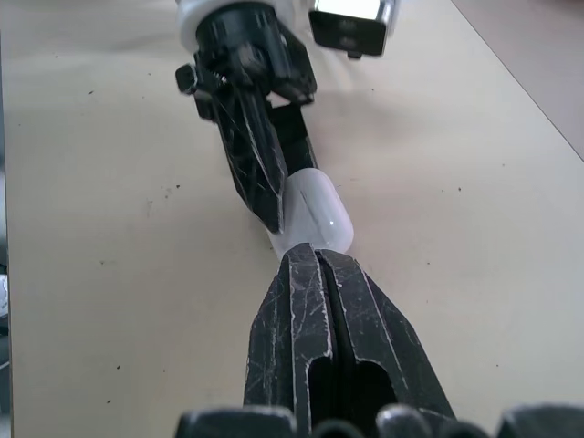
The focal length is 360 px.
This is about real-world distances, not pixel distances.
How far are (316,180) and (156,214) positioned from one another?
0.091m

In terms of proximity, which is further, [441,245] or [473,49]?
[473,49]

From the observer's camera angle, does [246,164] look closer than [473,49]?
Yes

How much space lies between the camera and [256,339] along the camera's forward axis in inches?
2.47

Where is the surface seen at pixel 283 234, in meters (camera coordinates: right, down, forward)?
(-0.005, 0.008, 0.188)

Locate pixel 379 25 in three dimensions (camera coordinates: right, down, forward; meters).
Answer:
(0.042, -0.094, 0.172)

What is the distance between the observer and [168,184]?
208 millimetres

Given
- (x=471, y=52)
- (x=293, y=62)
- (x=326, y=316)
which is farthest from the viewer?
(x=471, y=52)

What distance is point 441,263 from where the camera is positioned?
21.2cm

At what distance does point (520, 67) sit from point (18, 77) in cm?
39.2

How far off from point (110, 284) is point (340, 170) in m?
0.148

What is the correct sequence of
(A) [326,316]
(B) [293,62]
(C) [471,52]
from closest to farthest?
1. (A) [326,316]
2. (B) [293,62]
3. (C) [471,52]

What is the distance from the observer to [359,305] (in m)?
0.069

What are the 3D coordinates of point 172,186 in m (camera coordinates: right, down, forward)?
(-0.071, -0.019, 0.208)

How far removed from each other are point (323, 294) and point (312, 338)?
0.037 feet

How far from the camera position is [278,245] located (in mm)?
190

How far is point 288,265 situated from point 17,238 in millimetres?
173

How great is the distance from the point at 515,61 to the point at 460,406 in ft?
0.979

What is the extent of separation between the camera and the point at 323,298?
69 mm

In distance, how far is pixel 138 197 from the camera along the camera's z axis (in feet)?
0.662

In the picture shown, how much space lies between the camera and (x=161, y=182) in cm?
20.8

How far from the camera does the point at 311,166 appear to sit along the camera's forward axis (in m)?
0.200

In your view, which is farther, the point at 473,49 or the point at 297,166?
the point at 473,49
